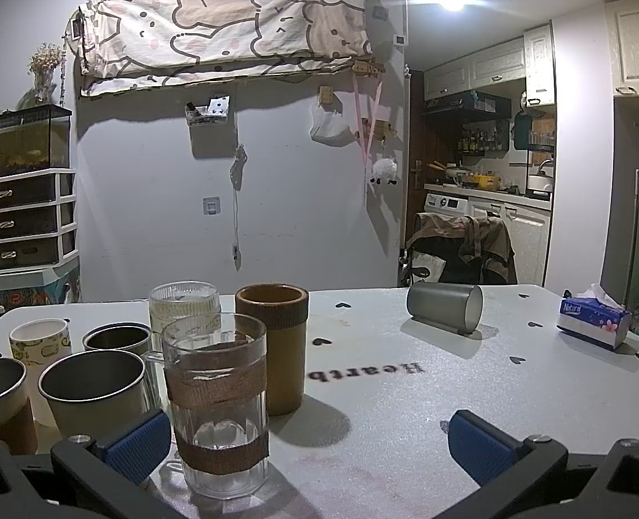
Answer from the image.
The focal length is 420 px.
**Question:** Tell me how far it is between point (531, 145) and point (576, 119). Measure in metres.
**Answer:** 0.53 metres.

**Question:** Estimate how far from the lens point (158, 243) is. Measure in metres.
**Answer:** 1.31 metres.

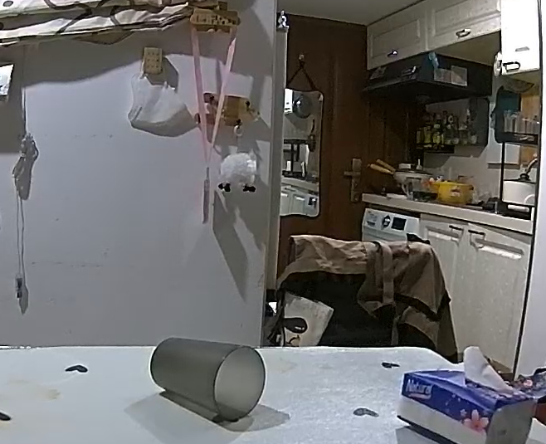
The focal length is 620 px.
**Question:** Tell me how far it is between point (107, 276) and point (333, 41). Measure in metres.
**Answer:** 2.68 metres.

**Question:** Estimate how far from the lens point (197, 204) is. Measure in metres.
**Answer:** 1.42 metres.

